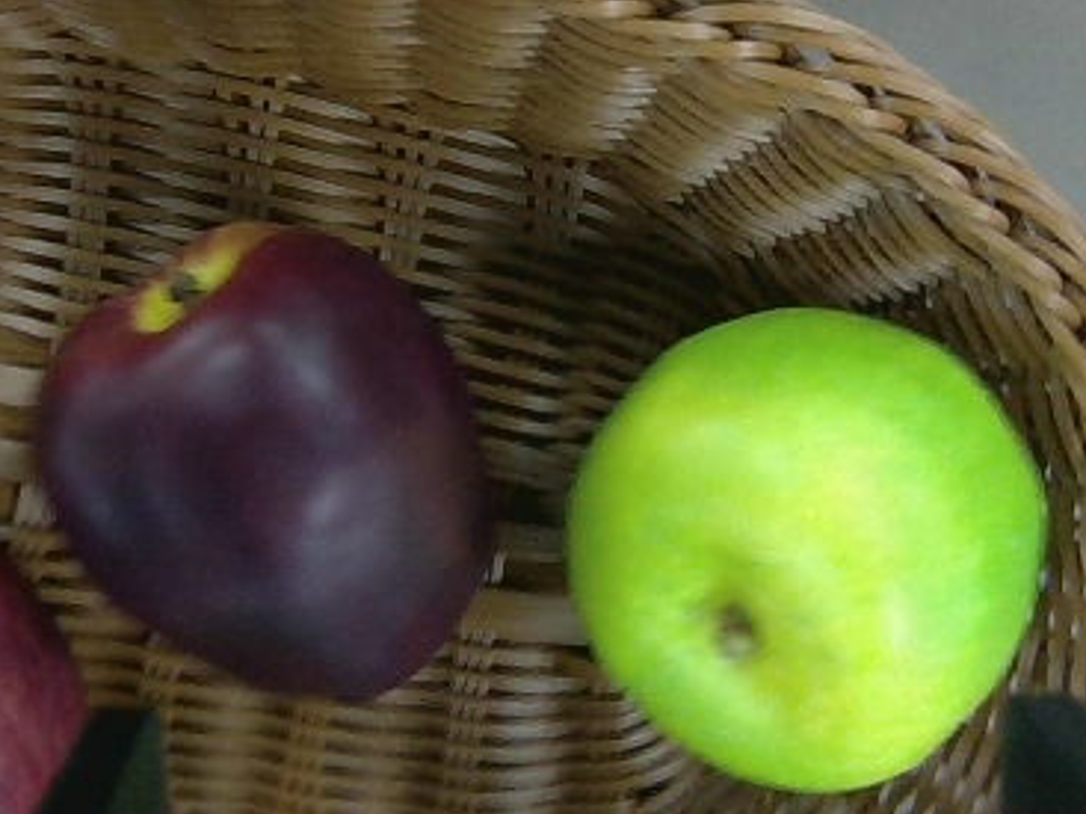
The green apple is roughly 8.4 cm across.
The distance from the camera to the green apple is 23.0 cm.
